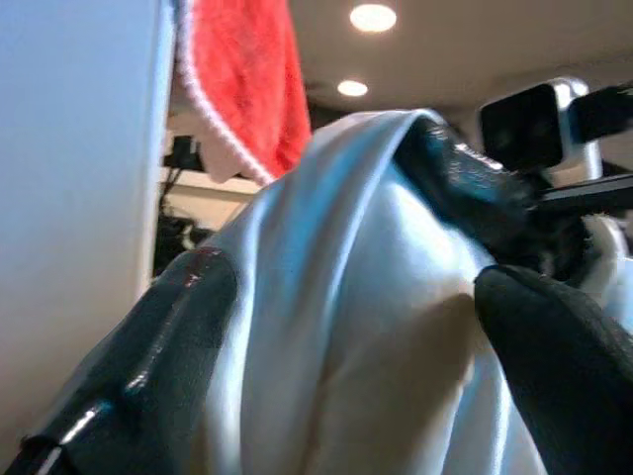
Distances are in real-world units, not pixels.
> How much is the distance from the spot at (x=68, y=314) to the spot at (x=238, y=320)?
Roughly 0.185 metres.
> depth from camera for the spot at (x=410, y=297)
Roughly 0.099 metres.
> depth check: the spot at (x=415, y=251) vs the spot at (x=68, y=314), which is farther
The spot at (x=68, y=314).
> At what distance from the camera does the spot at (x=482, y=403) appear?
Roughly 0.093 metres.
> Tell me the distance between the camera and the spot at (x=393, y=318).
Roughly 0.097 metres.
